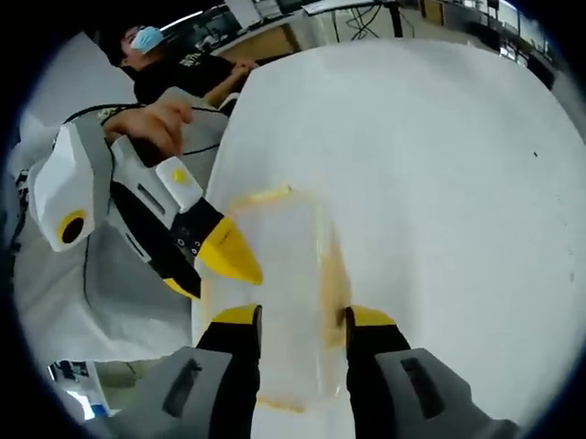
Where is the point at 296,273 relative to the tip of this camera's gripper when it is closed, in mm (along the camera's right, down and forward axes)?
(-16, 0, 78)

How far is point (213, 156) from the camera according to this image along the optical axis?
0.35m

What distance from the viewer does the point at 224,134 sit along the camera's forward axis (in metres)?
0.36

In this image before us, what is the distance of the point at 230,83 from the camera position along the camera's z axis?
2.102 ft

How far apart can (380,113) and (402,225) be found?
177mm

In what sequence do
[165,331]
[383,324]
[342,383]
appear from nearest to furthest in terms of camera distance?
[383,324] → [342,383] → [165,331]

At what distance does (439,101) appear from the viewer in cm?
21.1

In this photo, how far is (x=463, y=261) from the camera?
0.14 metres

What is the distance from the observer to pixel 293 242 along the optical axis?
0.721ft

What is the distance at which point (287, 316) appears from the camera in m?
0.19

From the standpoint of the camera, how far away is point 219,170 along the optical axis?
31.8 cm

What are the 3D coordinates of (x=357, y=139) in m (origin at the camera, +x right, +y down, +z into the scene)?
(0.078, -0.113, 0.238)

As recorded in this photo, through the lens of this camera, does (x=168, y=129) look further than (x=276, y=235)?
No

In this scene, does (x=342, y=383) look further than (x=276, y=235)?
No

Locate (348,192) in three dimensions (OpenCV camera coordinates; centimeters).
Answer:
(5.5, -3.5, 21.6)

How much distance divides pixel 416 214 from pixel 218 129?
41.1cm

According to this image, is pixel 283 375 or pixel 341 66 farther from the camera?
pixel 341 66

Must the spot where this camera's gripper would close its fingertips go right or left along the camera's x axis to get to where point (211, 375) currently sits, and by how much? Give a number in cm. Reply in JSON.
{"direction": "left", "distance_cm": 3.9}

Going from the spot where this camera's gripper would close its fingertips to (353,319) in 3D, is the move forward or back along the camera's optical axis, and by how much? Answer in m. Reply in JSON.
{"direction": "back", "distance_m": 0.042}

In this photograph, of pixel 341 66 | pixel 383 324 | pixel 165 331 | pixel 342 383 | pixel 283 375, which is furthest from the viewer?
pixel 341 66

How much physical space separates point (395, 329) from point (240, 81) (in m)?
0.95

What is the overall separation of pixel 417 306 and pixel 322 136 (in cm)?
24.6

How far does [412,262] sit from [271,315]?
0.16 m

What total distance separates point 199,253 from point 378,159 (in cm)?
21.7

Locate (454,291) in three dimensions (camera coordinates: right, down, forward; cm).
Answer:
(15.4, 6.8, 13.9)

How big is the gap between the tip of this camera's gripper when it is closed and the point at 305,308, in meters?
0.07

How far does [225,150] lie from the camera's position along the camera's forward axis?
0.34 metres
